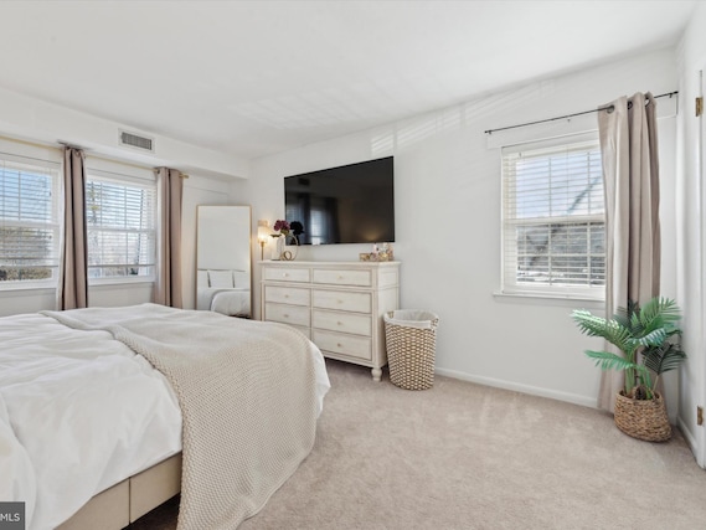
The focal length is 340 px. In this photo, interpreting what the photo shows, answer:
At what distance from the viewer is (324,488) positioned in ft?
5.37

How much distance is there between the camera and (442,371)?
10.7 ft

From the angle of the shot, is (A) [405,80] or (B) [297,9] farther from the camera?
(A) [405,80]

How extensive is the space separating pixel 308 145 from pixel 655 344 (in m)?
3.55

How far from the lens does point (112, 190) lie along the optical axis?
3736mm

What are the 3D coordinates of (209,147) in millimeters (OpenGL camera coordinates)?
(-1754, 1431, -4099)

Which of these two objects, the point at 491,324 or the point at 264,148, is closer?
the point at 491,324

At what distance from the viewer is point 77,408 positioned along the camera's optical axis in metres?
1.06

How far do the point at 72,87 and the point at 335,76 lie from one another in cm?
205

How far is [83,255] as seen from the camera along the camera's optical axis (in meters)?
3.30

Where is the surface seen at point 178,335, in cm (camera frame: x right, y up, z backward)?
(-97, -39, -185)

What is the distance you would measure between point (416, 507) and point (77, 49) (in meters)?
3.24

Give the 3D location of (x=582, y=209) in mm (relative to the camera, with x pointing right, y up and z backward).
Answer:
(1708, 418, -2669)

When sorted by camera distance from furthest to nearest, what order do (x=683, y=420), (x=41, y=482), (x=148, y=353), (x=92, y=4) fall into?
(x=683, y=420)
(x=92, y=4)
(x=148, y=353)
(x=41, y=482)

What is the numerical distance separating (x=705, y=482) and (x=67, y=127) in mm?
4941

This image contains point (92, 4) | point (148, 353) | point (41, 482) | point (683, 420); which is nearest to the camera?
point (41, 482)

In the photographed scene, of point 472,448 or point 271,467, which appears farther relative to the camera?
point 472,448

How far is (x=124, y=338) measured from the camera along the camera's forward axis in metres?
1.65

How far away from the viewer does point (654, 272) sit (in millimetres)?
2239

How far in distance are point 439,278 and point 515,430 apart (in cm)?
138

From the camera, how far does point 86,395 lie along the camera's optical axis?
1.11 meters

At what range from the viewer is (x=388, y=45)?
7.30ft

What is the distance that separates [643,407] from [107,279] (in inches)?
186
